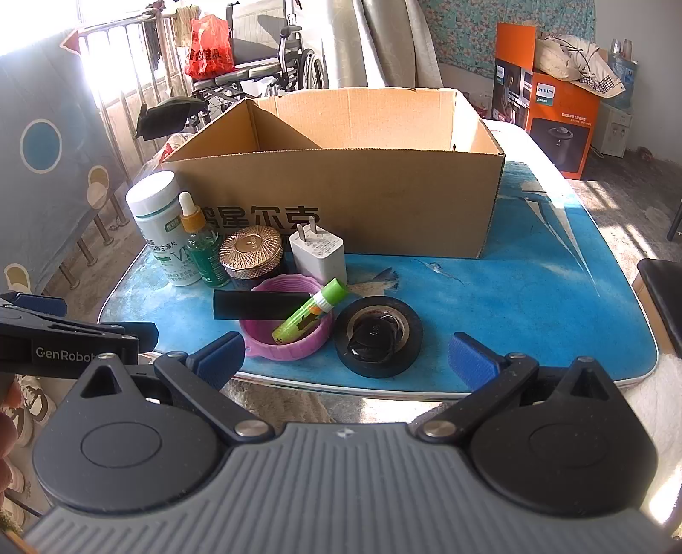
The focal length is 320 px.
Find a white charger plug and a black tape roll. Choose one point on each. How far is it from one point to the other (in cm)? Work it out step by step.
White charger plug: pixel (319, 254), depth ≈ 25.5 cm
Black tape roll: pixel (380, 337), depth ≈ 23.2 cm
Difference in the image plane ≈ 7.8 cm
Depth difference = 25.5 - 23.2 = 2.3 cm
Total distance = √(difference in the image plane² + depth difference²) = √(7.8² + 2.3²) = 8.1 cm
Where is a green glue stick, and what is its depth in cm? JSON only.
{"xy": [309, 311], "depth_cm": 23.2}
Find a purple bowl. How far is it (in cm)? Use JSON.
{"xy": [294, 345], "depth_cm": 22.4}
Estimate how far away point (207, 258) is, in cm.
27.6
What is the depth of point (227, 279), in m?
0.302
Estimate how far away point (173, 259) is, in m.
0.280
